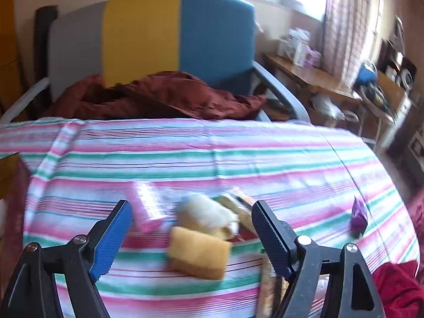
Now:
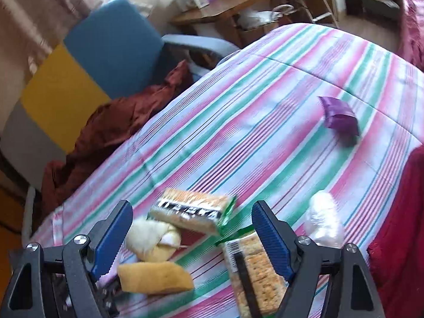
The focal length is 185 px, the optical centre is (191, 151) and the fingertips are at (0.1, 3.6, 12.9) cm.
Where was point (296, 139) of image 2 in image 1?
[329, 213]
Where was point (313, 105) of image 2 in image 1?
[345, 200]
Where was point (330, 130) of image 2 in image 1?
[349, 221]
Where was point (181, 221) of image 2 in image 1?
[246, 218]
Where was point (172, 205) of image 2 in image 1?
[243, 202]
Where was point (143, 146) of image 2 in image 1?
[215, 136]
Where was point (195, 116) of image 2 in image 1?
[270, 148]
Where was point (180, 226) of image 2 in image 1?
[241, 222]
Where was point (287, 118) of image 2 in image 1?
[329, 197]
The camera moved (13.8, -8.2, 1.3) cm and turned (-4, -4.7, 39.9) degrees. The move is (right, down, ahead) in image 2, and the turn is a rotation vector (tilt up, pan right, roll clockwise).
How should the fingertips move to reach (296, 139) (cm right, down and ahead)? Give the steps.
In image 1: (329, 213)
Lens distortion: too large to triangulate
Estimated depth ≈ 21.7 cm
Right of the camera ≈ 14.0 cm
Down from the camera ≈ -1.5 cm
Offset = (right, down, depth) - fingertips = (14.0, -1.5, 21.7) - (0.1, 3.6, 12.9) = (13.9, -5.1, 8.8) cm
Between the fingers? no
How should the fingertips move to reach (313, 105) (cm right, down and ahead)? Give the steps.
In image 1: (345, 200)
Lens distortion: too large to triangulate
Estimated depth ≈ 22.7 cm
Right of the camera ≈ 18.3 cm
Down from the camera ≈ -6.8 cm
Offset = (right, down, depth) - fingertips = (18.3, -6.8, 22.7) - (0.1, 3.6, 12.9) = (18.2, -10.4, 9.8) cm
Between the fingers? no
